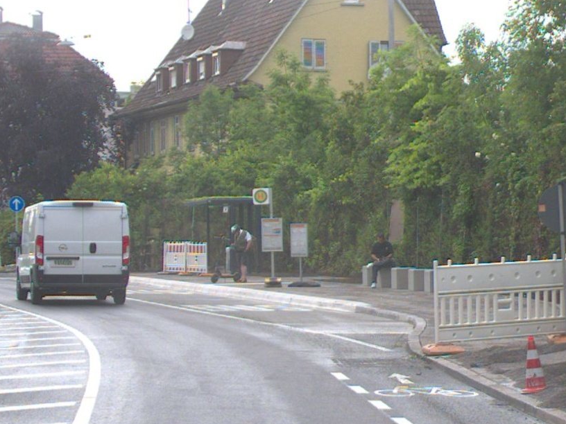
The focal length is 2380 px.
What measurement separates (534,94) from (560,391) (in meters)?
25.0

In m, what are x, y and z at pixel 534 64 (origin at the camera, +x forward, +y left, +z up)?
(44.97, -4.76, 2.79)

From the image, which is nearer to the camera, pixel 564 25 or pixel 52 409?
pixel 52 409

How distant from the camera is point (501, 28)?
5317 cm

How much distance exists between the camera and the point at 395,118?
68493 millimetres

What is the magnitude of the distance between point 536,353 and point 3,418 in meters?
8.27

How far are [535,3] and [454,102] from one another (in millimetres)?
12913

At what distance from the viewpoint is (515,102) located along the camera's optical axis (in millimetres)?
50208

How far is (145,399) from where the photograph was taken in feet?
70.5

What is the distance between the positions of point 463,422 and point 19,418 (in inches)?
144

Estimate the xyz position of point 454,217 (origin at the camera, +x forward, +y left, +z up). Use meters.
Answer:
(60.75, -4.39, -0.14)

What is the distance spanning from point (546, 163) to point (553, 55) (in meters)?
6.68

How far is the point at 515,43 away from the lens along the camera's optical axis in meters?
52.9

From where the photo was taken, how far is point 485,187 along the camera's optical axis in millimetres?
56591

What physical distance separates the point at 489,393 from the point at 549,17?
22.0 metres

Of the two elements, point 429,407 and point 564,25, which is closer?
point 429,407

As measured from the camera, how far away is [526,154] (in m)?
52.4

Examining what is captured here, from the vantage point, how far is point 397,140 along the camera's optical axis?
66.3m

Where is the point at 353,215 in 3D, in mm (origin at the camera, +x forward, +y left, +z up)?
(75721, -2252, -124)

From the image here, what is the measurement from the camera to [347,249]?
2954 inches
